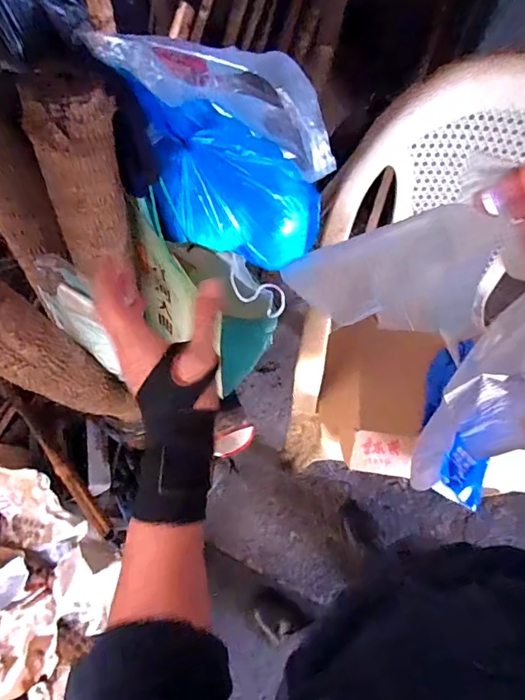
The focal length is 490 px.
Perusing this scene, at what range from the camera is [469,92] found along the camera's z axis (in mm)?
734

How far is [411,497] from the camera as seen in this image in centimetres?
122.1

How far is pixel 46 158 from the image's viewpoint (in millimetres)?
403

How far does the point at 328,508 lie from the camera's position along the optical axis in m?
1.209

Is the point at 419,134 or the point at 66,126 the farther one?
the point at 419,134

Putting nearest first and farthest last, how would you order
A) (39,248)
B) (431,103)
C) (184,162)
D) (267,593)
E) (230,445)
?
(184,162)
(39,248)
(431,103)
(230,445)
(267,593)

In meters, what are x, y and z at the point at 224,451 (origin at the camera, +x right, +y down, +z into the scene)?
(-0.080, 0.210, 1.009)

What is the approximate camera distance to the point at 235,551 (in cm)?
116.3

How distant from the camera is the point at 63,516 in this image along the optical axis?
98.1 cm

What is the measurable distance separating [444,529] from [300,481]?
0.367 meters

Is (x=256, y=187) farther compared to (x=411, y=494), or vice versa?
(x=411, y=494)

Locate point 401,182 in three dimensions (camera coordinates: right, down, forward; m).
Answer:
(0.236, -0.284, 0.826)

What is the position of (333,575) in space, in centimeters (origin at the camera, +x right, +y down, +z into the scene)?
(16.7, 52.8, 113.7)

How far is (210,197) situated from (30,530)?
2.718ft

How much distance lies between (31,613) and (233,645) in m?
0.423

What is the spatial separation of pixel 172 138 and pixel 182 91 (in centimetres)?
5.3

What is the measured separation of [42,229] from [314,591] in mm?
971

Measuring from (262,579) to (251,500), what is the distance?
0.587 feet

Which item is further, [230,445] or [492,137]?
[230,445]

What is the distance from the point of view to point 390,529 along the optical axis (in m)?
1.208

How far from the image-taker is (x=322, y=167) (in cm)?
52.9

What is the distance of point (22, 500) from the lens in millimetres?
962

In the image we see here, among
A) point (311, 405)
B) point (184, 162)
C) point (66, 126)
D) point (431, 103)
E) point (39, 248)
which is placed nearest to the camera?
point (66, 126)
